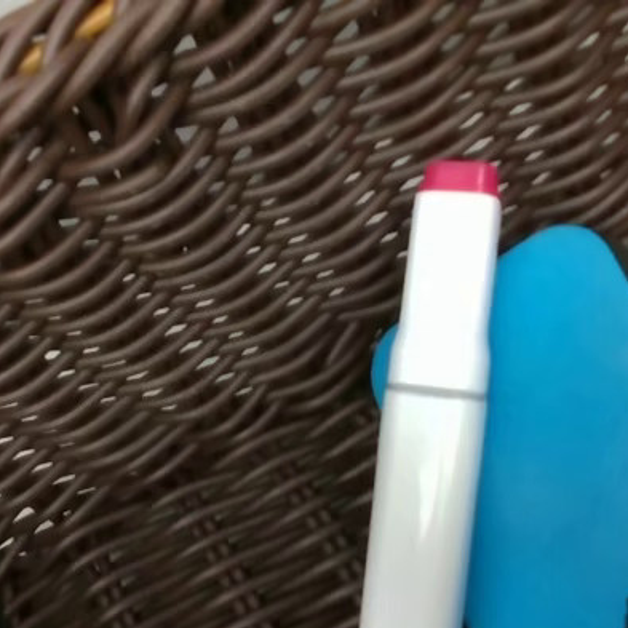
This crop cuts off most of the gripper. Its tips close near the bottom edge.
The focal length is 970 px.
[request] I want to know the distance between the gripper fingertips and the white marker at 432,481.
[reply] 3.4cm
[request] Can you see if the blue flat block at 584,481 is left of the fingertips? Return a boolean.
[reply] False
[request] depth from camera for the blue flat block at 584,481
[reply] 14.8cm
